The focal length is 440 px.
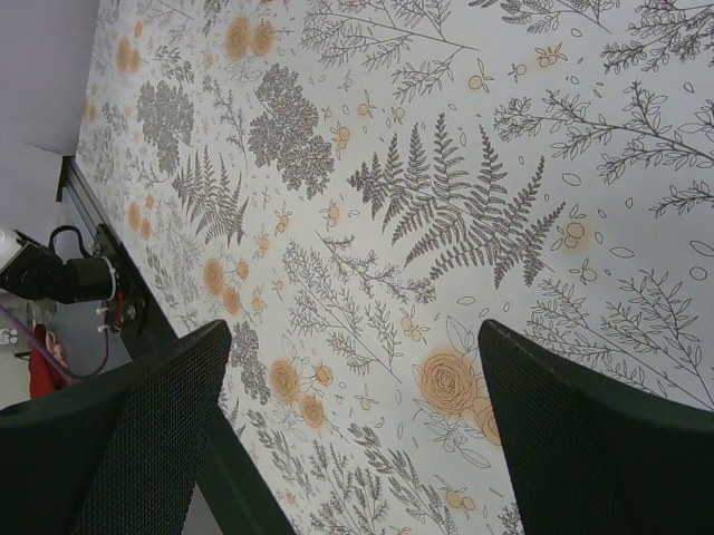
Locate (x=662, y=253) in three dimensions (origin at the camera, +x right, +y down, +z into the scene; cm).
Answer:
(14.3, -0.9, 20.4)

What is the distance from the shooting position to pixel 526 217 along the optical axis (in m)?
0.24

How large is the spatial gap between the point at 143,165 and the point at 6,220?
400 millimetres

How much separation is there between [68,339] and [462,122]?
0.88 metres

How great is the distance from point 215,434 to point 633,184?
0.46 m

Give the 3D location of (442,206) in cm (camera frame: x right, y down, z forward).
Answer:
(5.4, -4.2, 28.0)

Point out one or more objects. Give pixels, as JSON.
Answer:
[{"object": "cable clamp", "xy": [105, 328]}]

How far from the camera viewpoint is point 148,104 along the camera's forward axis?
54.8cm

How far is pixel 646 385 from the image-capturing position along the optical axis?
0.694ft

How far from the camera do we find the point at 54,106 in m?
0.71

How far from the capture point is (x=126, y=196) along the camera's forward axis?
2.007 ft

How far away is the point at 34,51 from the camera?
64.6 cm

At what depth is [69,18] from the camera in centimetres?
64.9

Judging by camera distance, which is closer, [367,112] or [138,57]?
[367,112]

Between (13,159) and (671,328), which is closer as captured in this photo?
(671,328)

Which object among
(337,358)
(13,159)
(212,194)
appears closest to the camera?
(337,358)

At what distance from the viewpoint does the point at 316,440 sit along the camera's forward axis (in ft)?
1.23

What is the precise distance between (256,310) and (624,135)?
326 millimetres
